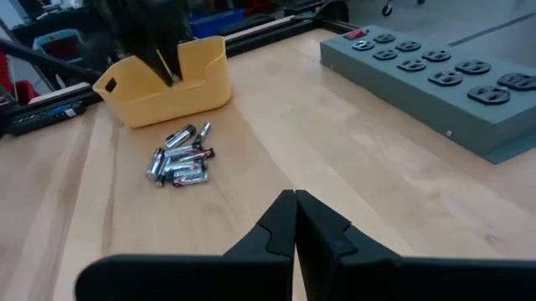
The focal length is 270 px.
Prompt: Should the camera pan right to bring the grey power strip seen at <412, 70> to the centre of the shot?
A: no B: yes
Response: B

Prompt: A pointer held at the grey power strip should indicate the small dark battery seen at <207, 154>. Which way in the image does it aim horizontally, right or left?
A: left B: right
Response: A

